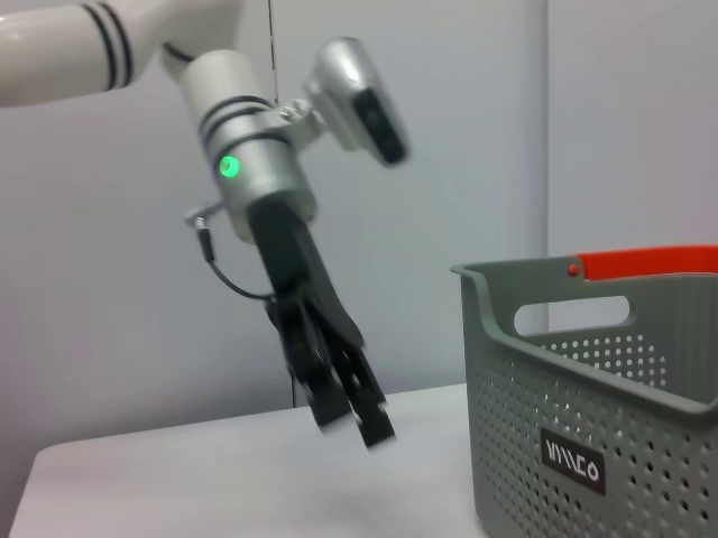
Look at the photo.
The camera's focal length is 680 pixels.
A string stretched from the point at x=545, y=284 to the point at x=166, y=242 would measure 18.2 in.
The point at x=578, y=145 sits 33.1 in from the camera.
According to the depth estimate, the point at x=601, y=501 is 14.1 in from the camera.
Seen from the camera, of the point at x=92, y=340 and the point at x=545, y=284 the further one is the point at x=92, y=340.
